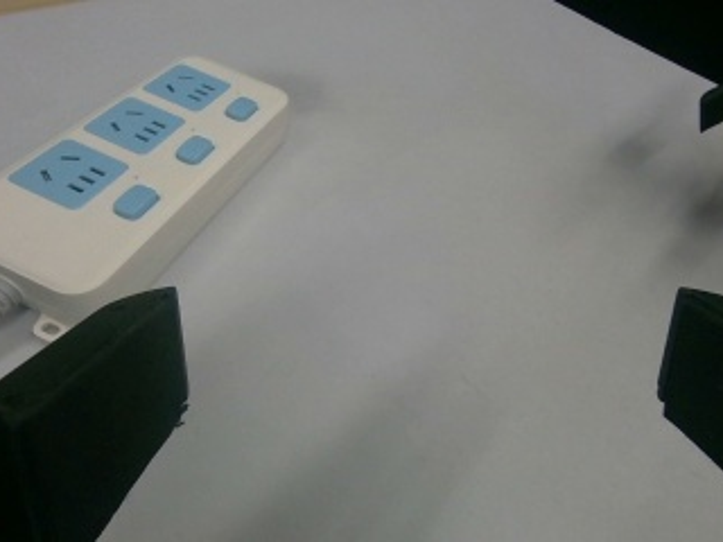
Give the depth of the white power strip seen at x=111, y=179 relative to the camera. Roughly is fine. 21 cm.
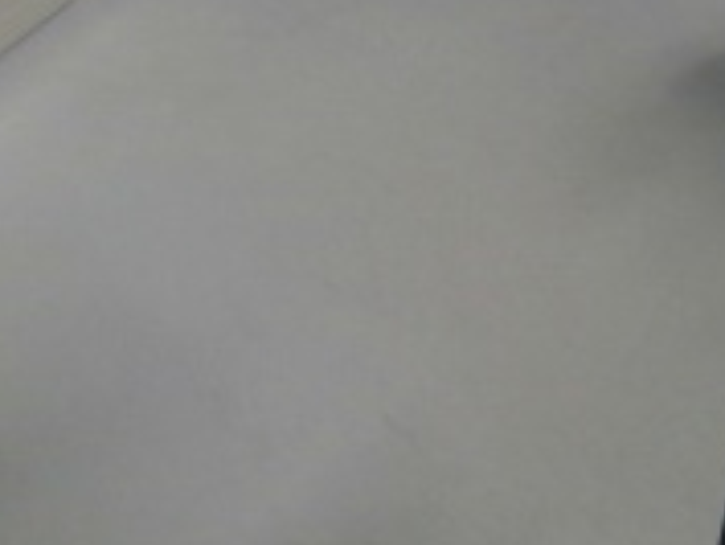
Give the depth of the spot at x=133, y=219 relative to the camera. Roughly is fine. 23 cm.
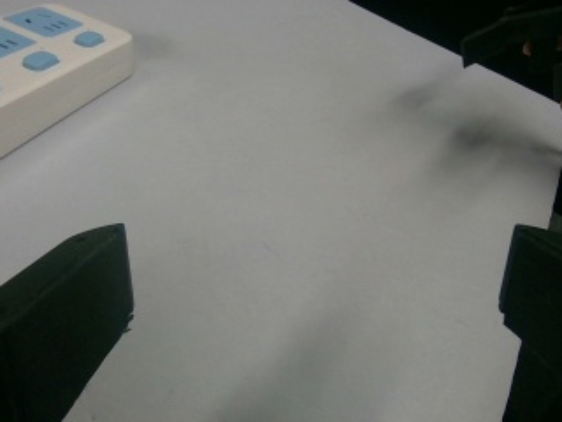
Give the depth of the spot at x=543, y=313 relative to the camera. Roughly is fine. 7 cm.
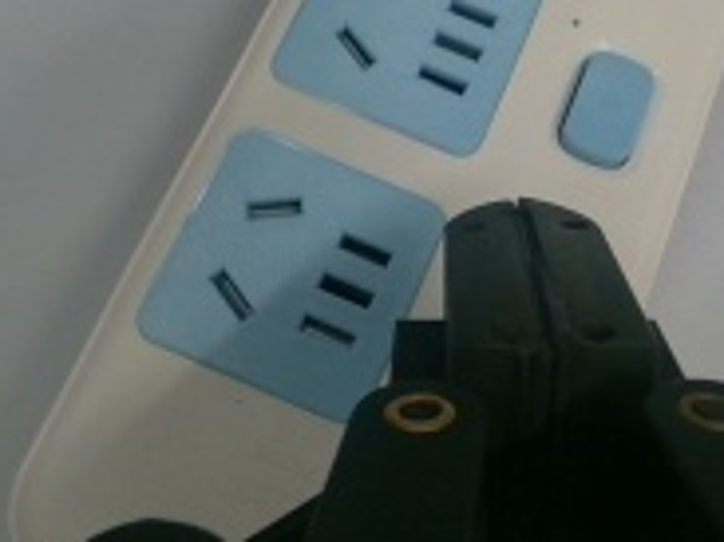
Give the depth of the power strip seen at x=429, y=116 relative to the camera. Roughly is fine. 13 cm.
